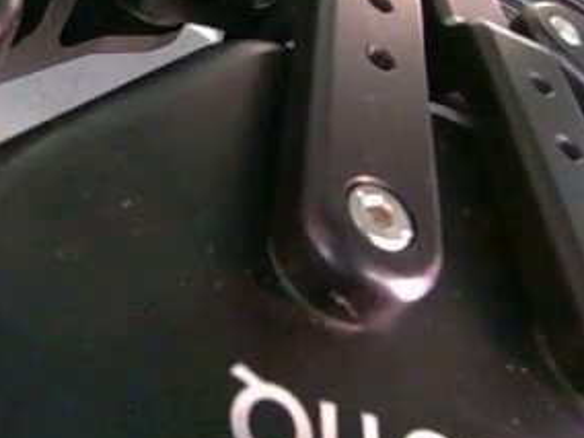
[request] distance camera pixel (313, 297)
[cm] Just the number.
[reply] 7.6
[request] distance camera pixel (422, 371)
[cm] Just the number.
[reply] 7.8
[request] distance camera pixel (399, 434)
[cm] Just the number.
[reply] 7.3
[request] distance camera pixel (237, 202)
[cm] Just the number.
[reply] 8.1
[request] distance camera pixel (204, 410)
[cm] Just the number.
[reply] 6.5
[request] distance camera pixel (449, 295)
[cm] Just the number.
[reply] 8.5
